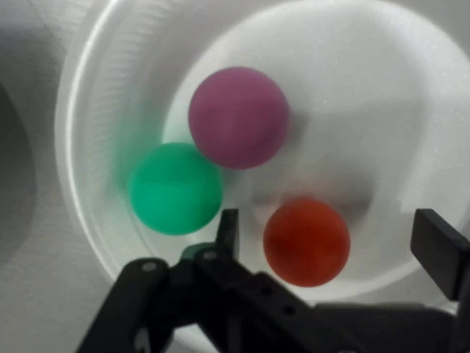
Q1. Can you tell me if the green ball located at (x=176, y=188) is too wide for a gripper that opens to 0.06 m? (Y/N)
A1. N

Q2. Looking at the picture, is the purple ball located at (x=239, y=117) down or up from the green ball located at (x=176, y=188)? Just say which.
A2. up

